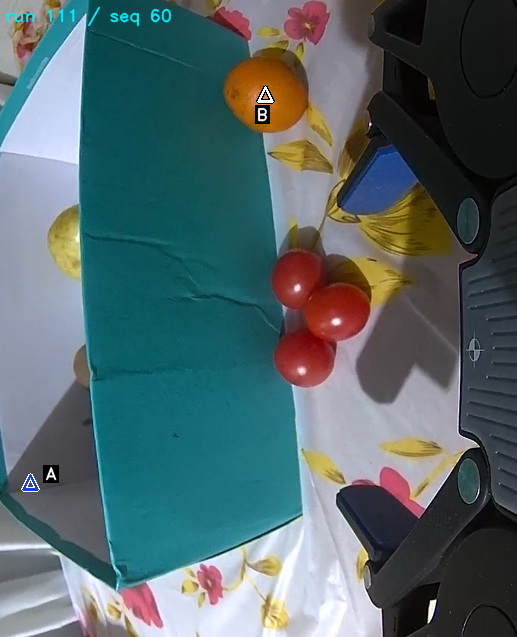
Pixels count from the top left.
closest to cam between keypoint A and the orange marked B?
orange marked B

